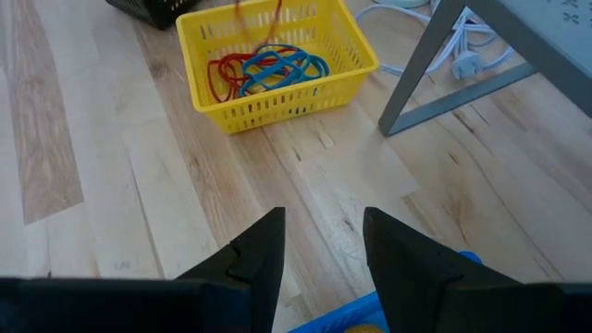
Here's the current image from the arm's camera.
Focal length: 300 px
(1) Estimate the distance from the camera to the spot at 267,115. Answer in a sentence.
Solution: Along the camera's viewing axis, the spot at 267,115 is 267 millimetres out.
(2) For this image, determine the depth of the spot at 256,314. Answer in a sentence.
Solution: Seen from the camera, the spot at 256,314 lies at a depth of 64 millimetres.
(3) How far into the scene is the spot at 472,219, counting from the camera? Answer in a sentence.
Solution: The distance from the camera to the spot at 472,219 is 249 millimetres.
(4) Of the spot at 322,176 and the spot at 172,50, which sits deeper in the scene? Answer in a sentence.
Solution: Between the spot at 172,50 and the spot at 322,176, the one that lies farther from the camera is the spot at 172,50.
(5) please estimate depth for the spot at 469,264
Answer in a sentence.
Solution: Along the camera's viewing axis, the spot at 469,264 is 65 millimetres out.
